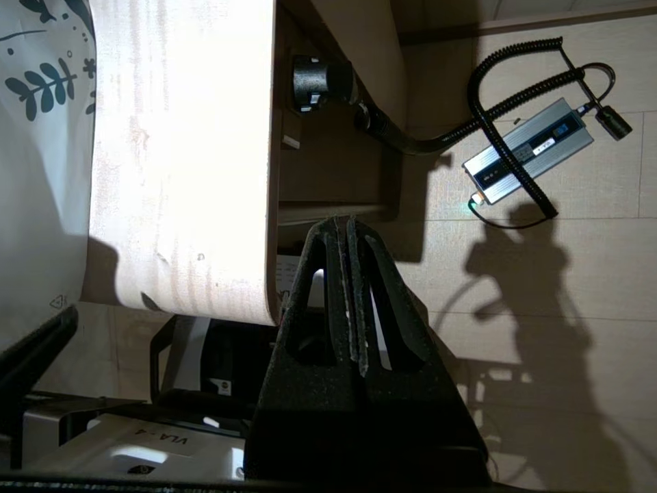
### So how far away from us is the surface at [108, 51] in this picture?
approx. 26.8 cm

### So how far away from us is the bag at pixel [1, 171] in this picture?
approx. 22.4 cm

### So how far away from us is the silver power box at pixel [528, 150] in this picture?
approx. 87.4 cm

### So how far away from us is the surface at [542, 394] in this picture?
approx. 95.0 cm

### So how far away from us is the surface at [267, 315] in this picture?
approx. 26.8 cm

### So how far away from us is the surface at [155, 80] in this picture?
approx. 26.2 cm

